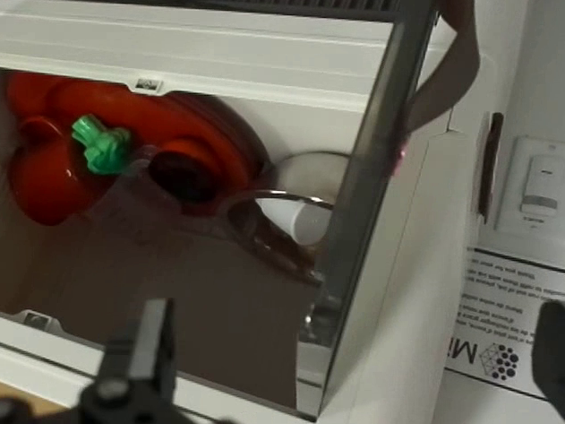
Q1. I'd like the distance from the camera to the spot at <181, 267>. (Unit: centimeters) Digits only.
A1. 70.2

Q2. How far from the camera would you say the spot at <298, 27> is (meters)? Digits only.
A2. 0.473

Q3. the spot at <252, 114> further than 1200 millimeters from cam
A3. no

